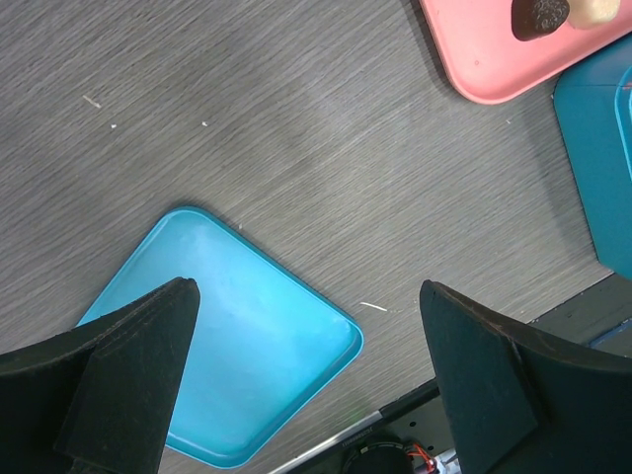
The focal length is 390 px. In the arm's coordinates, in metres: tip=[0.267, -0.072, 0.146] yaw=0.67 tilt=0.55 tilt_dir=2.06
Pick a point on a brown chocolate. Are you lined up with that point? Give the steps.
Brown chocolate: pixel (536, 19)
Where the gripper would land: (288, 203)
Offset right in the picture ~ 0.151 m
Offset up in the picture ~ 0.118 m
Picture right, in the arm's axes = (cos(yaw), sin(yaw)) = (cos(0.67), sin(0.67)) = (0.784, 0.621)
Picture up, in the arm's axes = (-sin(yaw), cos(yaw)) = (-0.621, 0.784)
Move = offset right * picture right + offset up * picture up = 0.151 * (0.784, 0.621) + 0.118 * (-0.621, 0.784) = (0.045, 0.186) m
Goal = tip + move = (0.267, -0.072) + (0.045, 0.186) = (0.312, 0.114) m
Distance to move = sqrt(0.045**2 + 0.186**2) = 0.191 m
Lined up (within 0.02 m)? 0.191 >= 0.02, so no
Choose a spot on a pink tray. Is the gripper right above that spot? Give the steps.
Pink tray: pixel (492, 66)
Where the gripper would land: (288, 203)
Offset right in the picture ~ 0.134 m
Offset up in the picture ~ 0.092 m
Picture right, in the arm's axes = (cos(yaw), sin(yaw)) = (cos(0.67), sin(0.67)) = (0.784, 0.621)
Picture up, in the arm's axes = (-sin(yaw), cos(yaw)) = (-0.621, 0.784)
Move = offset right * picture right + offset up * picture up = 0.134 * (0.784, 0.621) + 0.092 * (-0.621, 0.784) = (0.048, 0.155) m
Goal = tip + move = (0.267, -0.072) + (0.048, 0.155) = (0.315, 0.083) m
Distance to move = sqrt(0.048**2 + 0.155**2) = 0.162 m
Lined up (within 0.02 m)? 0.162 >= 0.02, so no
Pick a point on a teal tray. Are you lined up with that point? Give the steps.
Teal tray: pixel (271, 343)
Where the gripper would land: (288, 203)
Offset right in the picture ~ -0.016 m
Offset up in the picture ~ -0.115 m
Picture right, in the arm's axes = (cos(yaw), sin(yaw)) = (cos(0.67), sin(0.67)) = (0.784, 0.621)
Picture up, in the arm's axes = (-sin(yaw), cos(yaw)) = (-0.621, 0.784)
Move = offset right * picture right + offset up * picture up = -0.016 * (0.784, 0.621) + (-0.115) * (-0.621, 0.784) = (0.059, -0.100) m
Goal = tip + move = (0.267, -0.072) + (0.059, -0.100) = (0.326, -0.172) m
Distance to move = sqrt(0.059**2 + (-0.100)**2) = 0.116 m
Lined up (within 0.02 m)? 0.116 >= 0.02, so no
